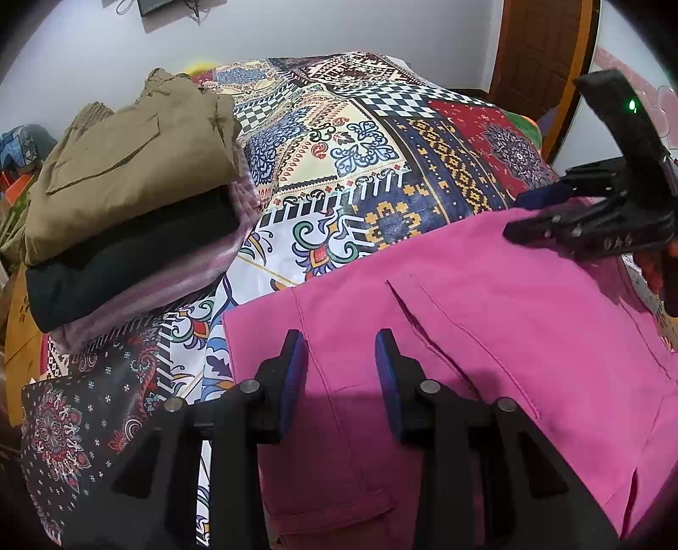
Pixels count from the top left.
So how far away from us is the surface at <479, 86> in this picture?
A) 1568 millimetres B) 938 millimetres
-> A
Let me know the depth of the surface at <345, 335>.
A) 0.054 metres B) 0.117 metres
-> B
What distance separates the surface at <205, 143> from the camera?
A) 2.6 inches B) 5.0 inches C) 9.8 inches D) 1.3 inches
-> B
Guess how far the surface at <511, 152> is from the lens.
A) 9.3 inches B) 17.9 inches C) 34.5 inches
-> A
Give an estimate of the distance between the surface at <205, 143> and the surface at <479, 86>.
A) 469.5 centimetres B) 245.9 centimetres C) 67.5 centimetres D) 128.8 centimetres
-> B
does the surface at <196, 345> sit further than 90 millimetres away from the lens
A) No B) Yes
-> B
